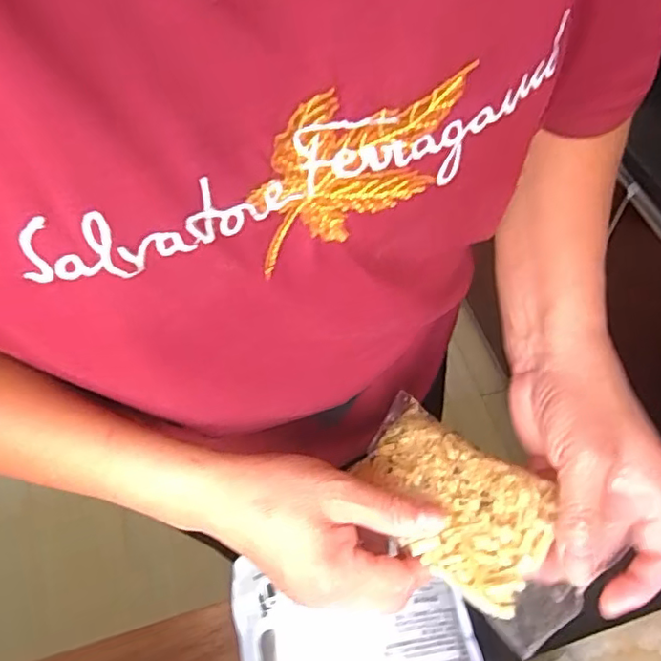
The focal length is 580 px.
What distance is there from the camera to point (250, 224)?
0.649ft

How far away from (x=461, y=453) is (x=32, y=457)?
0.214 m

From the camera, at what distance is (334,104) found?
0.617 feet

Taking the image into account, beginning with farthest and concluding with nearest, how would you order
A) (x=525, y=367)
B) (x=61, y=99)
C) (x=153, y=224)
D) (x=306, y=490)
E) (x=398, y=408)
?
1. (x=398, y=408)
2. (x=525, y=367)
3. (x=306, y=490)
4. (x=153, y=224)
5. (x=61, y=99)

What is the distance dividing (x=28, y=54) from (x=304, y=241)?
92 mm

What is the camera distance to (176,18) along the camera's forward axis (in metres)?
0.163

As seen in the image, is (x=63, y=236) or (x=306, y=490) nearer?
(x=63, y=236)

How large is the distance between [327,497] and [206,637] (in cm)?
18.8

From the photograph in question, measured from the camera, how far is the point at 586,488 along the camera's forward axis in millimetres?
247

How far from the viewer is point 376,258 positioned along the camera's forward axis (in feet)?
0.782

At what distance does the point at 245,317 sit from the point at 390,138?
0.265 feet

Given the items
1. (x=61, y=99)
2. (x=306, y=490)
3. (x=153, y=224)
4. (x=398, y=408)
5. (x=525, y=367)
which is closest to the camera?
(x=61, y=99)

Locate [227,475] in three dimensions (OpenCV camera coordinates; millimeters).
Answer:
(-49, 71, 273)

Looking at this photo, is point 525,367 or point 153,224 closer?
point 153,224

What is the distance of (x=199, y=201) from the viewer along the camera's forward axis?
18.8 cm

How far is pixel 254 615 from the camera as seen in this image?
346 millimetres

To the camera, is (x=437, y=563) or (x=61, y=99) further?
(x=437, y=563)

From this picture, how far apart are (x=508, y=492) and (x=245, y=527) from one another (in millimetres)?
131

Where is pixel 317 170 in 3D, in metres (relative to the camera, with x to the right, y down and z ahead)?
(-0.003, -0.050, 0.203)

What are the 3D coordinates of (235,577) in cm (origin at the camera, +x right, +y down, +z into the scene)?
(-6.3, 16.6, 36.6)

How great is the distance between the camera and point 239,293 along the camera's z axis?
0.210 m

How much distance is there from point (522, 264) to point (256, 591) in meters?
0.254

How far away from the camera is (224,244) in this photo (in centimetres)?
19.5
